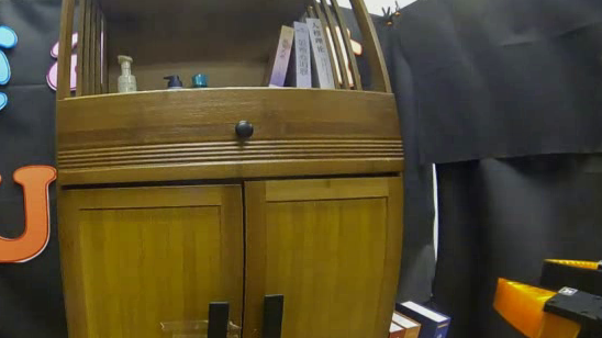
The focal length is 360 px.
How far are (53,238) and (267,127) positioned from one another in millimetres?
651

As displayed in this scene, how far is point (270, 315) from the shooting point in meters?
0.480

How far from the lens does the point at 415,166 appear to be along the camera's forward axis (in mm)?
1238

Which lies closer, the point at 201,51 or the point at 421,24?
the point at 201,51

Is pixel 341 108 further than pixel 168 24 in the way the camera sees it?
No

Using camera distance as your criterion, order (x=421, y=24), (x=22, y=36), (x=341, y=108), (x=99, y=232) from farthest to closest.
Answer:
(x=421, y=24)
(x=22, y=36)
(x=341, y=108)
(x=99, y=232)

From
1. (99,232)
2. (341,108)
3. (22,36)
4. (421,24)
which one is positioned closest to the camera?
(99,232)

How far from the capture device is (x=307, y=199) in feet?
1.705

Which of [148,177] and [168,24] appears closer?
[148,177]

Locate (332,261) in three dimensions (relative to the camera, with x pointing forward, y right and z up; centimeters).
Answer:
(53.2, 5.6, -15.7)

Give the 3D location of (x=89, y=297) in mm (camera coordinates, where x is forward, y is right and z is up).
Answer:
(402, -290, -213)

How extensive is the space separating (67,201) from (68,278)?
5.15 inches

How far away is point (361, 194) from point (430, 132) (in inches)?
31.58

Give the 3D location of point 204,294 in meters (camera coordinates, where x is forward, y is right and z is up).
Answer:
(0.458, -0.128, -0.204)

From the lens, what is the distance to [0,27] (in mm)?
683

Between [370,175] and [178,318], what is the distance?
1.267 ft

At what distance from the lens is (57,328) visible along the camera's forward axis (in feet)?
2.199

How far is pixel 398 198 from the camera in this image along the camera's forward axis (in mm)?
581

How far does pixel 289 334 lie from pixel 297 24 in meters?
0.702

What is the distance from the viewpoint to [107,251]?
1.369 ft

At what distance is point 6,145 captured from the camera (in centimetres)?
67.5

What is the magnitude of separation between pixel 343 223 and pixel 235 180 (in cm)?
18.4

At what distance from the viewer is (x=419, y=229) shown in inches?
47.81
